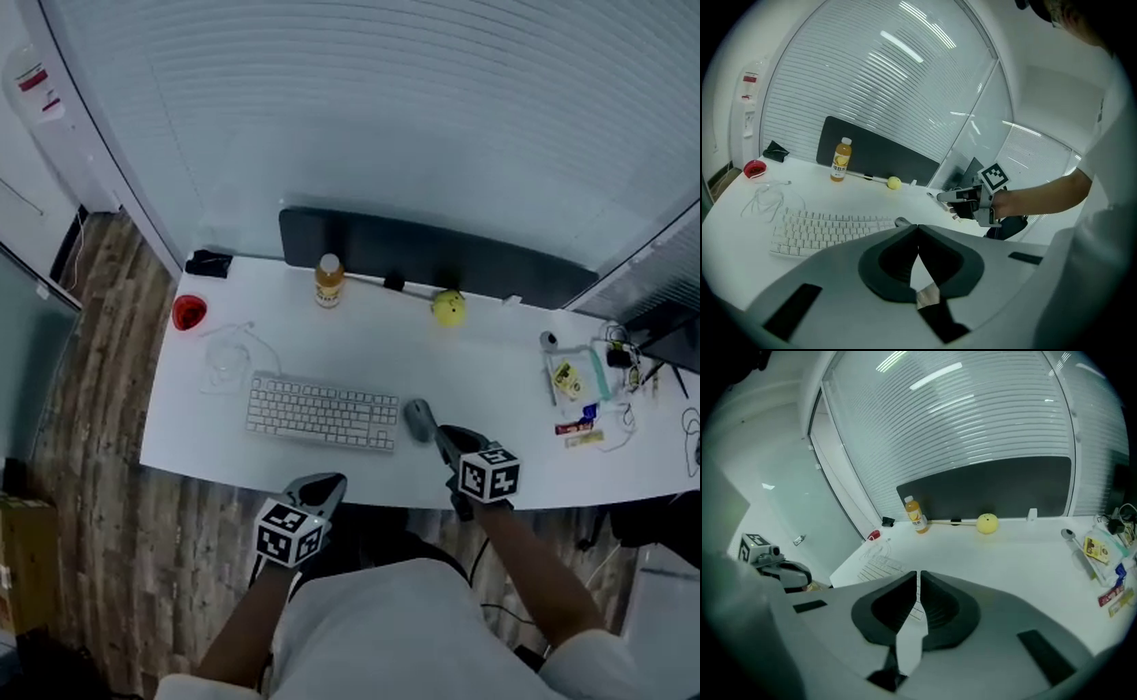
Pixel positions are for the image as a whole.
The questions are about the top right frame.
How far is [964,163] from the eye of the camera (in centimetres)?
98.4

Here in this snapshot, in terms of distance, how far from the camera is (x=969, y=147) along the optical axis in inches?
35.07

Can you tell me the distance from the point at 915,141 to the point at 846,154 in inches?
14.63

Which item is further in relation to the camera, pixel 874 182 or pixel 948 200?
pixel 874 182

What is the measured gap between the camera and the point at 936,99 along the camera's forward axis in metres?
0.515

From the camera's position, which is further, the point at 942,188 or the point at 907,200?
the point at 942,188

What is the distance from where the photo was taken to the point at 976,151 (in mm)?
999

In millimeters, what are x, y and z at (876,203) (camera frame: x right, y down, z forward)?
(-172, 118, 397)

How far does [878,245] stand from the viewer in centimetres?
6.1

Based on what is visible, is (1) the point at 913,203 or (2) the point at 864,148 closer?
(2) the point at 864,148

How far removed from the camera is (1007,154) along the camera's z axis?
1.313 metres

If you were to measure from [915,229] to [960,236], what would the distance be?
0.141 feet

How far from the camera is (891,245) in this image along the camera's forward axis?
0.064m

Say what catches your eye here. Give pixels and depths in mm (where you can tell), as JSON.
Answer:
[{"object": "keyboard", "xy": [830, 232], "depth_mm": 185}, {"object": "mouse", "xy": [902, 222]}]

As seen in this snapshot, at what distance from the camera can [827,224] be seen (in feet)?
0.646

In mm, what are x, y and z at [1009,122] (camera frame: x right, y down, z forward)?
(1384, -789, 1164)

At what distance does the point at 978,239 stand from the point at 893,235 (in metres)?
0.069

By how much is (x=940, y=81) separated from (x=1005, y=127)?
1.314m
